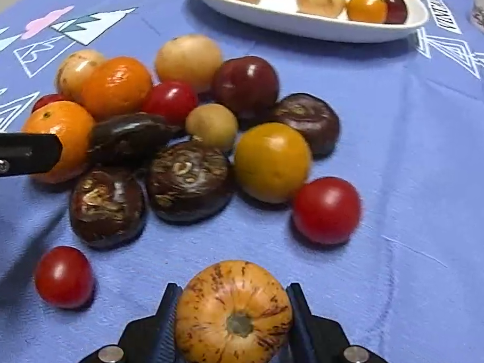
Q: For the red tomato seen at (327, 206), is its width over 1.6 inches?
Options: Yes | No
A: No
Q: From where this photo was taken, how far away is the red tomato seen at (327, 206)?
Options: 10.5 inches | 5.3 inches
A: 5.3 inches
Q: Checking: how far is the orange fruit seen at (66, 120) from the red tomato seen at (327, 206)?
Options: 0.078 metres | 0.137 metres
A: 0.137 metres
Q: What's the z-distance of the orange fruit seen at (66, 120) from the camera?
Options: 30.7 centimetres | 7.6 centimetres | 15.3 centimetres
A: 15.3 centimetres
